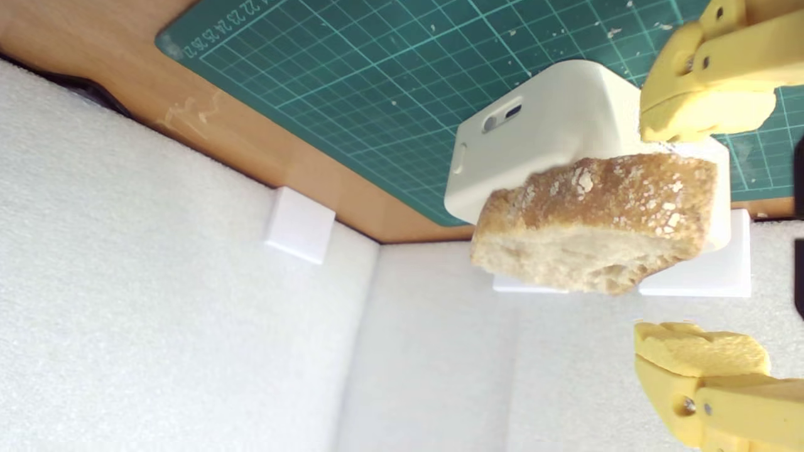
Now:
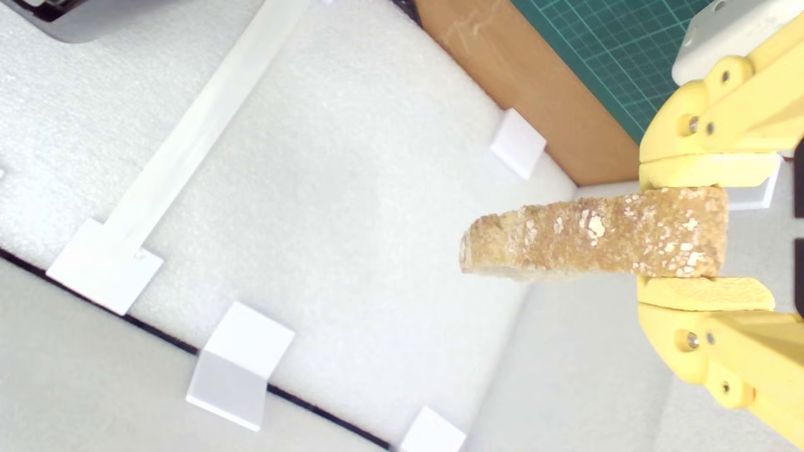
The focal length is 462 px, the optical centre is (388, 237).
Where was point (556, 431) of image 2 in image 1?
out of view
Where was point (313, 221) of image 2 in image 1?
[11, 451]
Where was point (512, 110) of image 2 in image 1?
[285, 189]
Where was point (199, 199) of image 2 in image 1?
out of view
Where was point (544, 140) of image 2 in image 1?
[332, 212]
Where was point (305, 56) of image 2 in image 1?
out of view
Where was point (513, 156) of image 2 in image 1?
[298, 243]
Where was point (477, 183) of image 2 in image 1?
[260, 291]
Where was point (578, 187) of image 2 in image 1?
[381, 246]
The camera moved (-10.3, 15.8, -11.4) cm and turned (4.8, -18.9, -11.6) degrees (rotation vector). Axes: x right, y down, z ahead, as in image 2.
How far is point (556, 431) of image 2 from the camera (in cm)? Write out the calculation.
Same point in image 1: out of view, so can't triangulate
Estimated depth: about 52.4 cm
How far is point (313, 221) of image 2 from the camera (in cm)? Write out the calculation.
Same point in image 1: (11, 451)
Lens distortion: small
With the camera's turn undone = (11, 451) rotated by (-4.8, 18.9, 11.6) degrees = (178, 399)
Disparity in y = 399 - 221 = 178 px
Pixels from centre = 399 - 237 = 162 px
Depth = (focal length * move down - pixels from centre * move ahead) / disparity = (462 * 15.8 - 162 * (-11.4)) / 178 = (7299.6 - (-1846.8)) / 178 = 9146.4 / 178 = 51.4 cm
